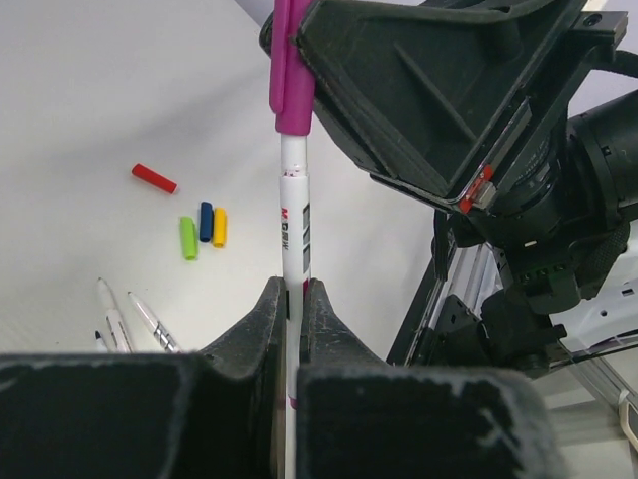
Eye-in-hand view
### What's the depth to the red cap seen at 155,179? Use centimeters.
It's about 37.9 centimeters away.

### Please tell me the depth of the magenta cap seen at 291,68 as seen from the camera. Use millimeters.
It's about 110 millimeters away.

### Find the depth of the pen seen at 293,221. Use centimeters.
It's roughly 12.4 centimeters from the lens.

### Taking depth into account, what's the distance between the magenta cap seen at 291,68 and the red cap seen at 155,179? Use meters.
Best guess: 0.308 meters.

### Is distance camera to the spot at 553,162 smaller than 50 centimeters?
Yes

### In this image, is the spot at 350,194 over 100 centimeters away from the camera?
No

